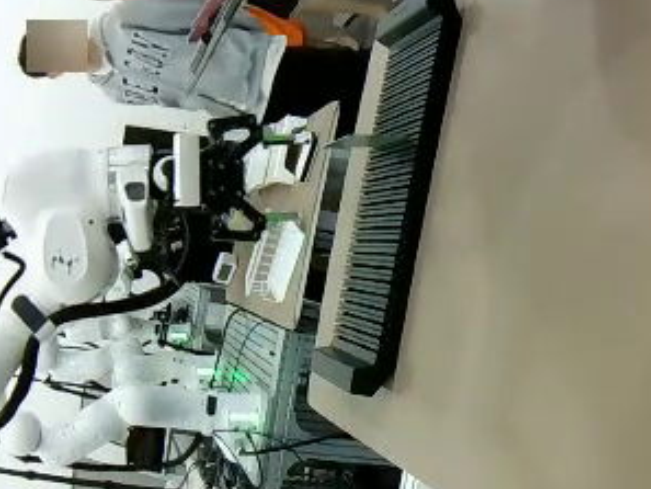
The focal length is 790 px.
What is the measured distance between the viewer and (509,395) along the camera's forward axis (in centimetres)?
62.4

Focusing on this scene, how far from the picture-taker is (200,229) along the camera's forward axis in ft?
2.997

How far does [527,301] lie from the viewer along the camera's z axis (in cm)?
62.8

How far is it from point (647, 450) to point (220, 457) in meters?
2.047

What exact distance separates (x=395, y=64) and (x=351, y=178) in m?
0.208

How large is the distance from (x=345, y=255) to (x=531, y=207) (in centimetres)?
45.6

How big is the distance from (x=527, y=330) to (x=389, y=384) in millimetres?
285

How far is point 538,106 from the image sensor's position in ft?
2.209

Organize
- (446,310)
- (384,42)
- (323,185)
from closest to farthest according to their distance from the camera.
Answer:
(446,310) → (384,42) → (323,185)

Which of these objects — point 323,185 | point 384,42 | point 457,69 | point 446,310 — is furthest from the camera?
point 323,185

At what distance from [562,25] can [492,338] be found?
0.286 meters

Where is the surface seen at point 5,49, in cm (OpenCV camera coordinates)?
(-209.2, -125.5, 471.9)

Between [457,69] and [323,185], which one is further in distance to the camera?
[323,185]

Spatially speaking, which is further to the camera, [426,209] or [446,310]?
[426,209]

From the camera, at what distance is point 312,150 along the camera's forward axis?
6.953 feet

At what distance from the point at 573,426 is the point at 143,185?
544mm

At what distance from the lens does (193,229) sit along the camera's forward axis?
905mm

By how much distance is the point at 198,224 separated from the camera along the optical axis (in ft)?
2.987

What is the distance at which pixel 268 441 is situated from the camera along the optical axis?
2.059 metres

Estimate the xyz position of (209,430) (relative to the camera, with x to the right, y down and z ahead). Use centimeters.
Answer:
(-32.2, 49.4, 206.9)

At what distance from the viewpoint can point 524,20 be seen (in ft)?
2.407

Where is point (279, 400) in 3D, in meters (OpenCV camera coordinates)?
(-0.129, 0.413, 2.081)
